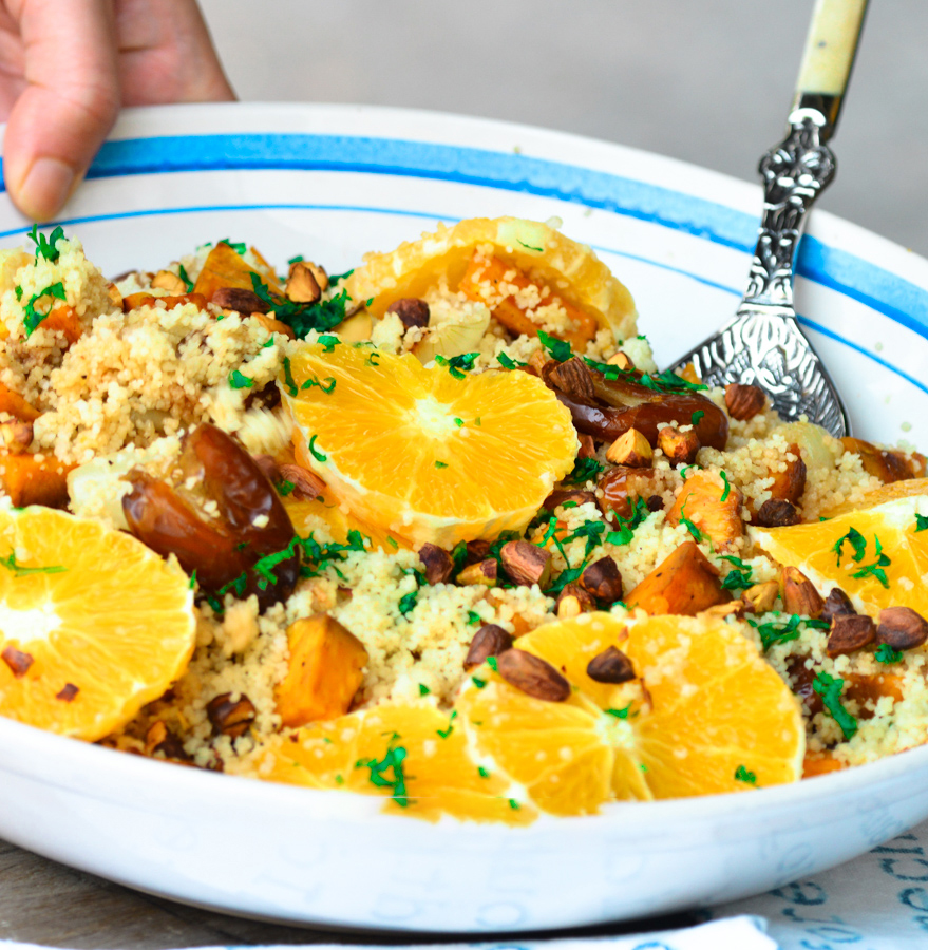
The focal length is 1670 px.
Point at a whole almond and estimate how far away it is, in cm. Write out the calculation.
Location: (532, 676)
Edge pixels: (497, 657), (568, 696)
Apparent span = sqrt((568 - 497)**2 + (696 - 657)**2) = 81 px
Physical span ~ 1.6 cm
Distance = focal length * physical span / apparent span = 1670 * 1.6 / 81 = 33.0 cm
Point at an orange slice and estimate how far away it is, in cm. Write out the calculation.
Location: (637, 724)
Edge pixels: (466, 721), (798, 711)
Apparent span = sqrt((798 - 466)**2 + (721 - 711)**2) = 332 px
Physical span ~ 6.7 cm
Distance = focal length * physical span / apparent span = 1670 * 6.7 / 332 = 33.7 cm
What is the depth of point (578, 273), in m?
0.46
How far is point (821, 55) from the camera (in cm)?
50.0
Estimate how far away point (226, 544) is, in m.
0.36
